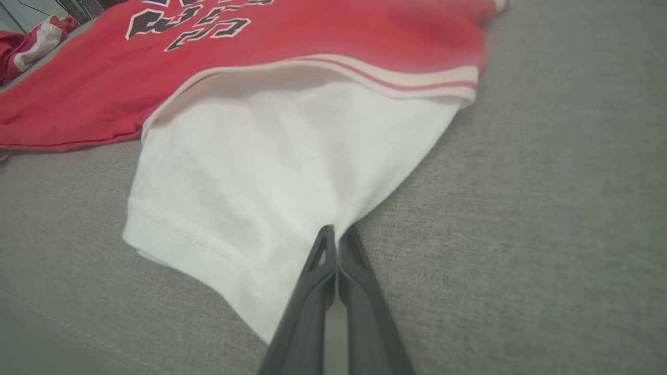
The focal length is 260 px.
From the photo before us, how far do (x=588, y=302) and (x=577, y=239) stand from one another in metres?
0.017

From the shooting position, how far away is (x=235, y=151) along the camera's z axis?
0.113 metres

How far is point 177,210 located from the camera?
0.107 m

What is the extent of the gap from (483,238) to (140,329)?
125 mm

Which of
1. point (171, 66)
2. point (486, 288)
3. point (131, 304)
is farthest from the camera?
point (171, 66)

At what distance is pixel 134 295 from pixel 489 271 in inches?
5.06

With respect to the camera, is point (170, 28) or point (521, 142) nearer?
point (521, 142)

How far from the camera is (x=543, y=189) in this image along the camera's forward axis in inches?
3.07

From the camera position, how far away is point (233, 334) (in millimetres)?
85

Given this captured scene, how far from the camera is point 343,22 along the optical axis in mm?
133

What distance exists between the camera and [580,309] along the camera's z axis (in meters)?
0.064

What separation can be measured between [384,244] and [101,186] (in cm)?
14.8

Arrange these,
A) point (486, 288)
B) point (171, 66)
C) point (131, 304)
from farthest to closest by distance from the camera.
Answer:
point (171, 66) > point (131, 304) > point (486, 288)

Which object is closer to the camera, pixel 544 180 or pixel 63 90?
pixel 544 180

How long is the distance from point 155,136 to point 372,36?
11.5 cm

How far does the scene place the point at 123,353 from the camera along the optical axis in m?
0.093

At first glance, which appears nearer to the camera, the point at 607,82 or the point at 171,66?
the point at 607,82

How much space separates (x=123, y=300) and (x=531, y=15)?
21.9cm

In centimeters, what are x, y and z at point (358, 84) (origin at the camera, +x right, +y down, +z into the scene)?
(1.1, -4.2, 10.8)

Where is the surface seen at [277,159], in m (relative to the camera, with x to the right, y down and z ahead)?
(-0.023, -0.011, 0.109)

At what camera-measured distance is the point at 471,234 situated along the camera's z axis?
78mm

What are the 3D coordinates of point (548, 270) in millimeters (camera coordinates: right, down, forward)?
(59, 23, 69)

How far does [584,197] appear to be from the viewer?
7.4 cm
